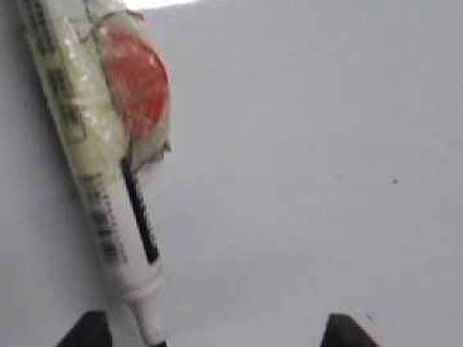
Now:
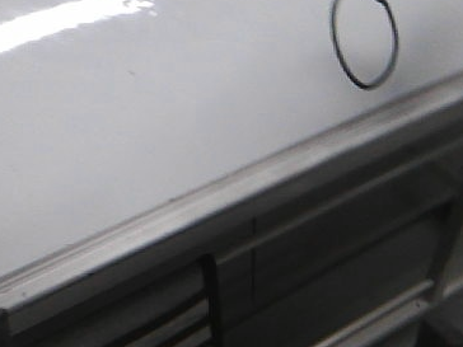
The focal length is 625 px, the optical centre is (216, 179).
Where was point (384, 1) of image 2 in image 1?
out of view
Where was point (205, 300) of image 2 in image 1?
out of view
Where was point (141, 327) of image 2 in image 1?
out of view
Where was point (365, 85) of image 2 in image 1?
out of view
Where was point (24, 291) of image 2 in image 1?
out of view
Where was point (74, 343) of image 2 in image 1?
out of view
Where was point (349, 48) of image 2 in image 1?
out of view
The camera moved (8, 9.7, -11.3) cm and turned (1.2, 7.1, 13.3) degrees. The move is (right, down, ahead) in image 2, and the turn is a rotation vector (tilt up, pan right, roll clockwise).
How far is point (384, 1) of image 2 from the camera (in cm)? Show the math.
Match in image 1: out of view, so can't triangulate
Estimated depth ≈ 38.6 cm
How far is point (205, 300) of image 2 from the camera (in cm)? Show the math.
Match in image 1: out of view, so can't triangulate
Estimated depth ≈ 48.3 cm
